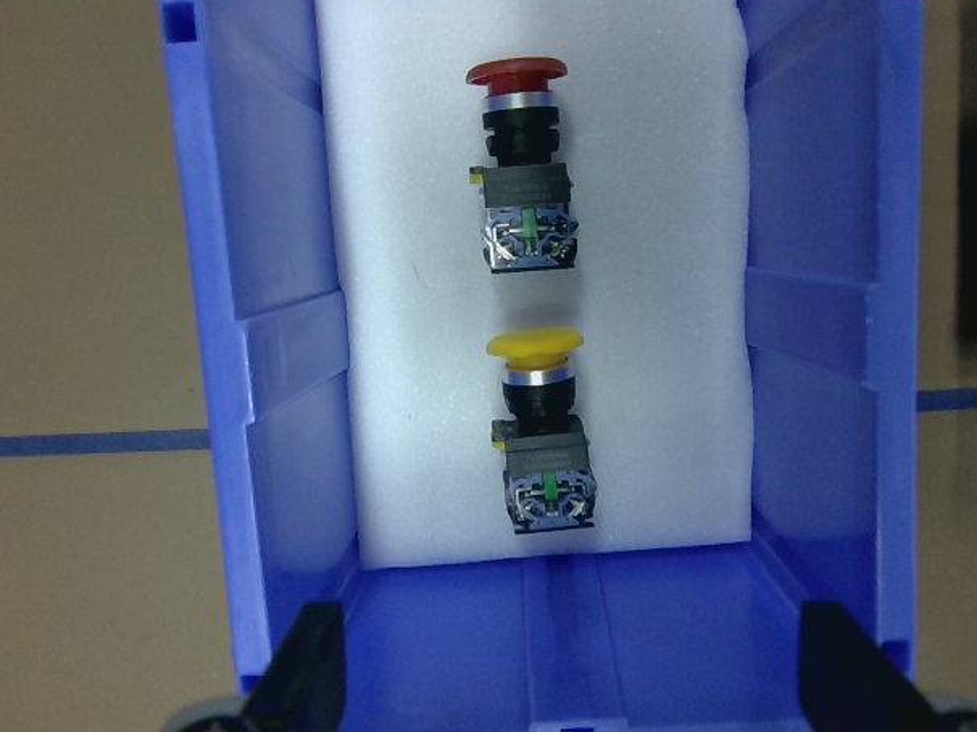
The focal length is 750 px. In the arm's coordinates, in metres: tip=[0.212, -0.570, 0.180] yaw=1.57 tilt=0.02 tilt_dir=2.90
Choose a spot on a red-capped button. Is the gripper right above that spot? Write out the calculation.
Red-capped button: pixel (518, 74)
Spot straight below the gripper: (553, 464)
Offset right in the picture: about -0.011 m
Offset up in the picture: about 0.146 m
Picture right, in the arm's axes = (cos(yaw), sin(yaw)) = (cos(1.57), sin(1.57)) = (0.001, 1.000)
Picture up, in the arm's axes = (-sin(yaw), cos(yaw)) = (-1.000, 0.001)
Move = offset right * picture right + offset up * picture up = -0.011 * (0.001, 1.000) + 0.146 * (-1.000, 0.001) = (-0.146, -0.011) m
Target = tip + move = (0.212, -0.570) + (-0.146, -0.011) = (0.066, -0.581) m
Length of the move = sqrt((-0.146)^2 + (-0.011)^2) = 0.146 m
Lined up (within 0.02 m)? 0.146 >= 0.02, so no
